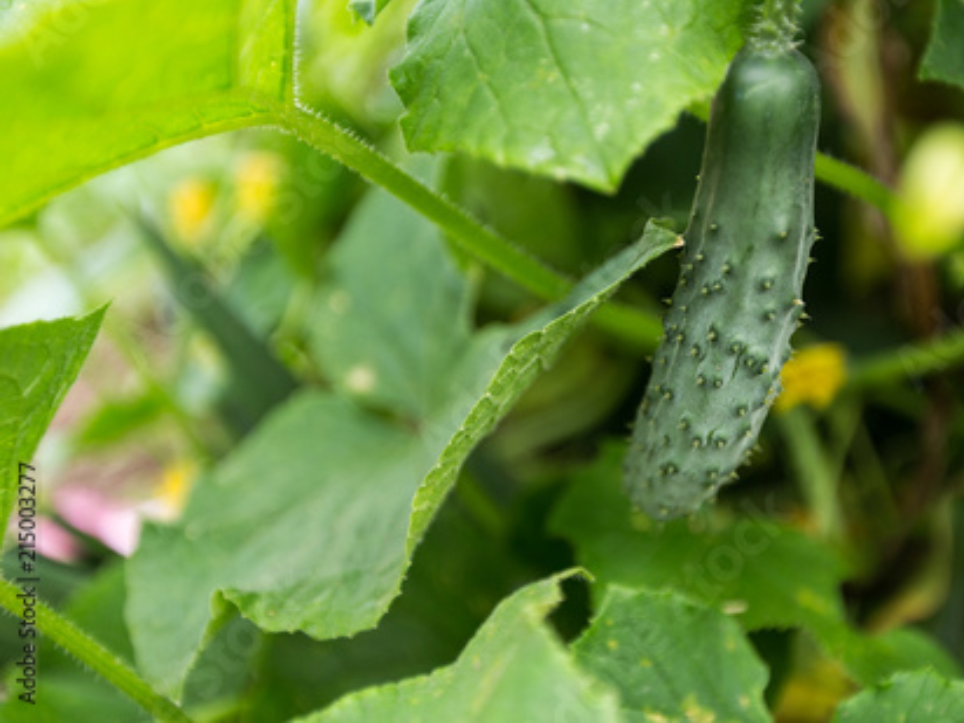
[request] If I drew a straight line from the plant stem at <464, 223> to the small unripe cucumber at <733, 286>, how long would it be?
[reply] ~64 mm
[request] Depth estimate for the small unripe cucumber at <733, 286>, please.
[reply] ~343 mm
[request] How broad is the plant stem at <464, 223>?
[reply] ~5 mm
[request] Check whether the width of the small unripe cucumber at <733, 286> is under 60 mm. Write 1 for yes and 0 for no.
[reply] 1
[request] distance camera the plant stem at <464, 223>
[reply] ~374 mm
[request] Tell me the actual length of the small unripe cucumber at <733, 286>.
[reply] ~92 mm
